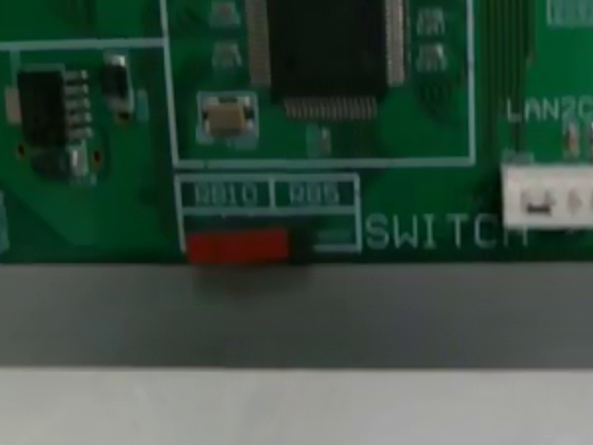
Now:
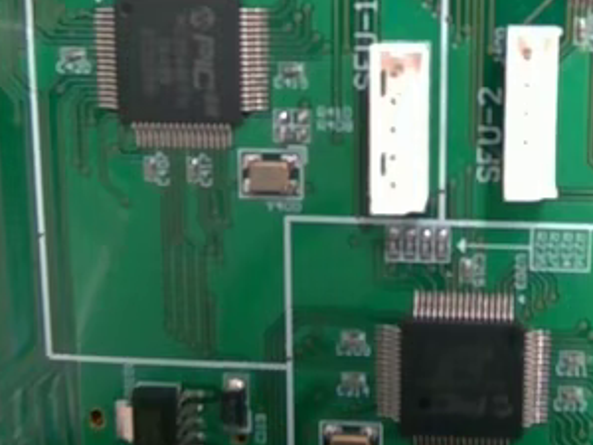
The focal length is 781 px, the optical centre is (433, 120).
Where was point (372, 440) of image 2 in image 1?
[247, 108]
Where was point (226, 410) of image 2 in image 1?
[108, 88]
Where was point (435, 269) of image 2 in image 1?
out of view
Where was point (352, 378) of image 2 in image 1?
[225, 48]
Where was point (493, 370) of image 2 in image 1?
[357, 32]
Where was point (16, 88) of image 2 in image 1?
out of view
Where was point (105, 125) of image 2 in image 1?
out of view
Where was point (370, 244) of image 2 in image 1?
out of view
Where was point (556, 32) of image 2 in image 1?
out of view
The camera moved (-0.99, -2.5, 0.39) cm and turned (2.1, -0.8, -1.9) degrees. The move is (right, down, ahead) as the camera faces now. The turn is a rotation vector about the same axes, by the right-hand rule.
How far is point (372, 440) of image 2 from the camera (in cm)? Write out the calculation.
Match in image 1: (247, 108)
Lens distortion: small
With the camera's turn undone = (247, 108) rotated by (-2.1, 0.8, 1.9) degrees = (259, 131)
Disparity in y = 131 − 440 = -309 px
Pixels from centre = 131 − 120 = 11 px
Depth = (focal length × move down − pixels from centre × move ahead) ÷ disparity = (781 × (-2.5) − 11 × 0.39) ÷ (-309) = (-1952.5 − 4.29) ÷ (-309) = -1956.79 ÷ (-309) = 6.3 cm
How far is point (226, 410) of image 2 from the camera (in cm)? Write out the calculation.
Match in image 1: (108, 88)
Lens distortion: small
With the camera's turn undone = (108, 88) rotated by (-2.1, 0.8, 1.9) degrees = (122, 106)
Disparity in y = 106 − 410 = -304 px
Pixels from centre = 106 − 120 = -14 px
Depth = (focal length × move down − pixels from centre × move ahead) ÷ disparity = (781 × (-2.5) − (-14) × 0.39) ÷ (-304) = (-1952.5 − (-5.46)) ÷ (-304) = -1947.04 ÷ (-304) = 6.4 cm
